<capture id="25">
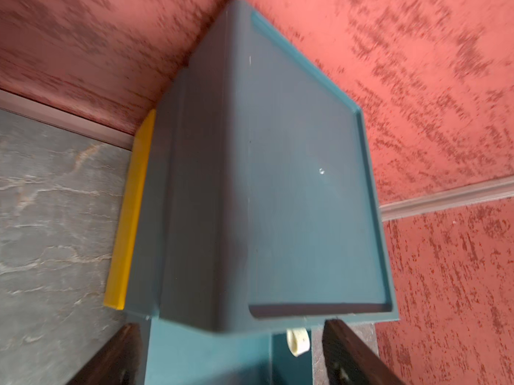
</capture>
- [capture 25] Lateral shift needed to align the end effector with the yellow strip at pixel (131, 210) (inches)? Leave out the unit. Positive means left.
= 4.1
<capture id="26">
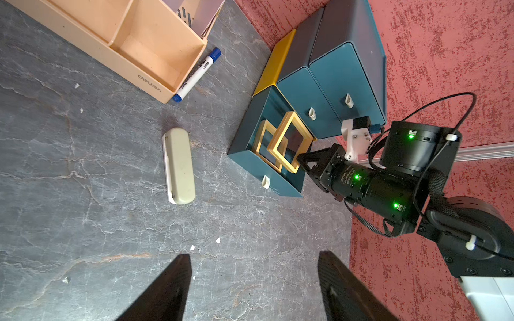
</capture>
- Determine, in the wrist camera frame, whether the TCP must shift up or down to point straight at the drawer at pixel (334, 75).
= up
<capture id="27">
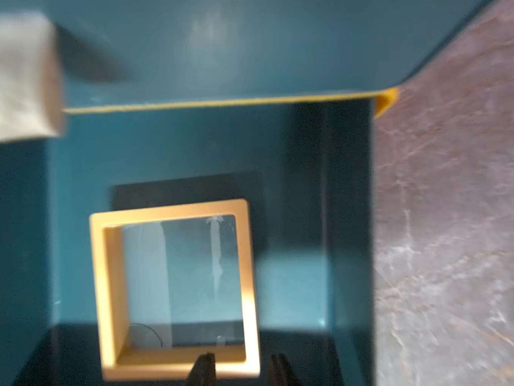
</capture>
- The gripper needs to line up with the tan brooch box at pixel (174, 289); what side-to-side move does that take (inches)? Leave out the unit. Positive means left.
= 1.6
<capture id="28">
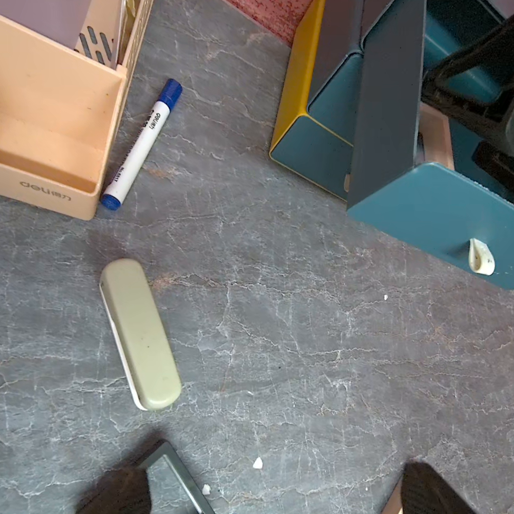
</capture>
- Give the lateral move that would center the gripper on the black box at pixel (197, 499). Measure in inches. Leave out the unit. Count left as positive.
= 2.3
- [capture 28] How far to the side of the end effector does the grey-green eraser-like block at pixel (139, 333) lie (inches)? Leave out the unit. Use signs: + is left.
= 3.8
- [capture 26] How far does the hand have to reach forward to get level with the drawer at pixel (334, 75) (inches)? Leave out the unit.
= 11.1
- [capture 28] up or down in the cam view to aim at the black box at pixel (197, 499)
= down
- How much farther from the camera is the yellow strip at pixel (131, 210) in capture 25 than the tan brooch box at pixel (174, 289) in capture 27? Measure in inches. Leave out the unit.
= 3.6
